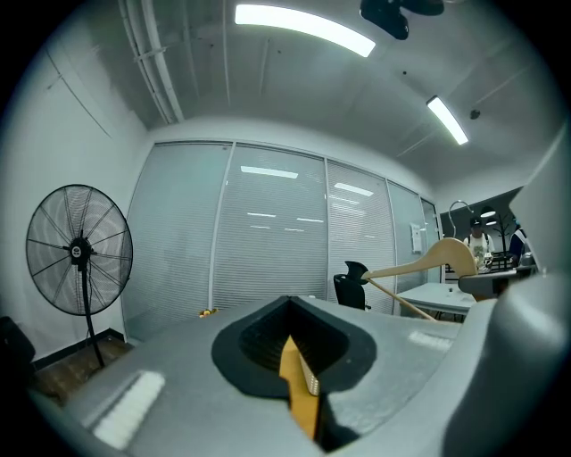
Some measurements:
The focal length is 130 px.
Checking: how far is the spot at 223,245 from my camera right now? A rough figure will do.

Relative to the camera, the spot at 223,245 sits at a depth of 4 ft.

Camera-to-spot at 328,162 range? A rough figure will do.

The distance from the camera to the spot at 328,162 is 5 ft.

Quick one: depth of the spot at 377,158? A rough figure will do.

From the lens, the spot at 377,158 is about 6 ft away.

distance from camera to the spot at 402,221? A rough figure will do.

The camera sees the spot at 402,221 at a depth of 5 ft.

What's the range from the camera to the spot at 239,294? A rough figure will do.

The depth of the spot at 239,294 is 3 ft.

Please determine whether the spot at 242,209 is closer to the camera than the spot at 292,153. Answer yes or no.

yes

